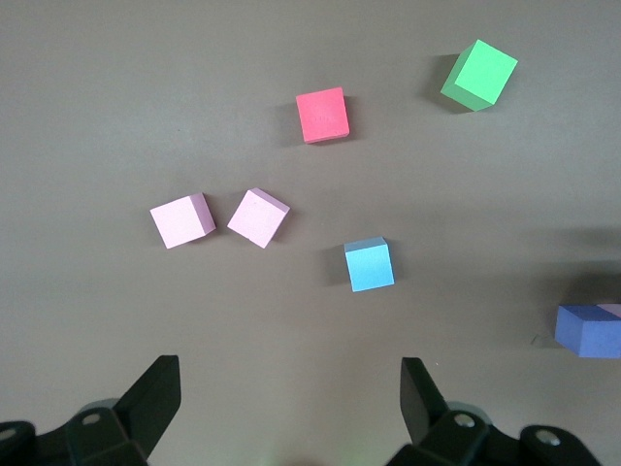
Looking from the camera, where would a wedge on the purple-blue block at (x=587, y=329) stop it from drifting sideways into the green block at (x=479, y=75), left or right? left
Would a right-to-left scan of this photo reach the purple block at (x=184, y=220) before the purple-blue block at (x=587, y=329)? no
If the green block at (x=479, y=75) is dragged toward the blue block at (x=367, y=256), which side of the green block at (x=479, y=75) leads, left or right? left
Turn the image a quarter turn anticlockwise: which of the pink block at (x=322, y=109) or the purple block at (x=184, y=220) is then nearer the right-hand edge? the purple block
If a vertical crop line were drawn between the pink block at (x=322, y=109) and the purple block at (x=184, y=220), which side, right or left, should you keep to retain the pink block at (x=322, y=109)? right
